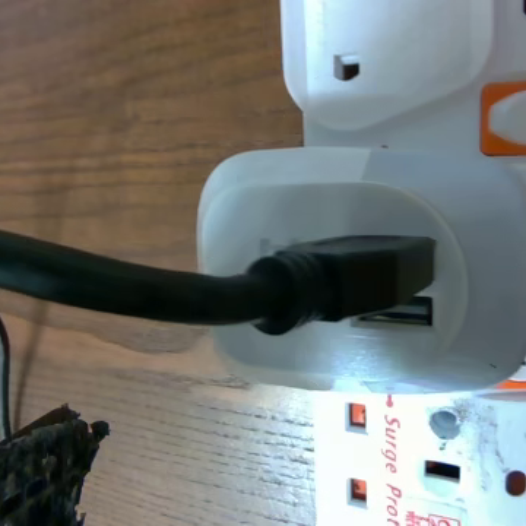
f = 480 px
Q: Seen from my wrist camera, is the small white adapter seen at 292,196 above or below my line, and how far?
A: up by 4.6 cm
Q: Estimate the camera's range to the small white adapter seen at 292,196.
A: 8.7 cm
